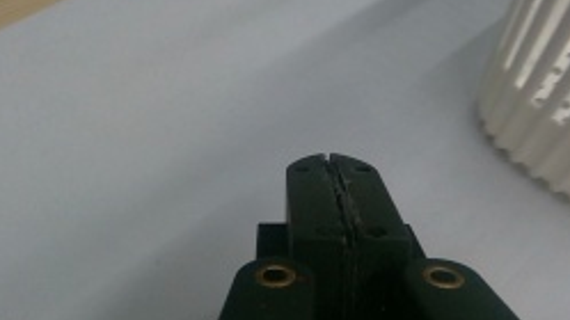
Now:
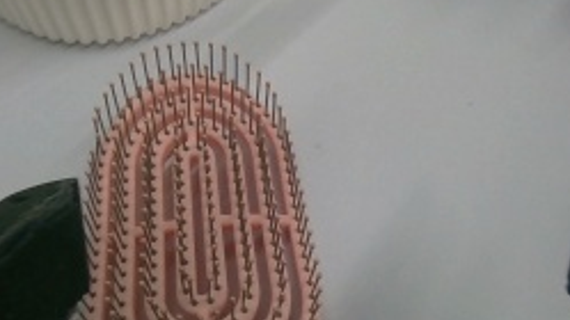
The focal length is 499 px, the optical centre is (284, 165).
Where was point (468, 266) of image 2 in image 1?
out of view
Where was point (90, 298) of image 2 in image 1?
out of view
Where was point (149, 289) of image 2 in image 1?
out of view
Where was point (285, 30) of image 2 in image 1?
out of view
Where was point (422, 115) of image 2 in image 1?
out of view
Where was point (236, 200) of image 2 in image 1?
out of view
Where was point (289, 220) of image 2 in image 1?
out of view
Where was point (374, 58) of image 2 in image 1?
out of view
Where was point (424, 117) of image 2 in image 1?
out of view
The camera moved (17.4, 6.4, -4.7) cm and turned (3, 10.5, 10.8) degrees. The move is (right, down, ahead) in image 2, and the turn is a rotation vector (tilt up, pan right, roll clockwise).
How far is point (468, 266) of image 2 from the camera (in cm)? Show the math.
Same point in image 1: out of view, so can't triangulate
Estimated depth ~ 17.5 cm
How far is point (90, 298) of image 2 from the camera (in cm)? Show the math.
Same point in image 1: out of view, so can't triangulate
Estimated depth ~ 15.3 cm
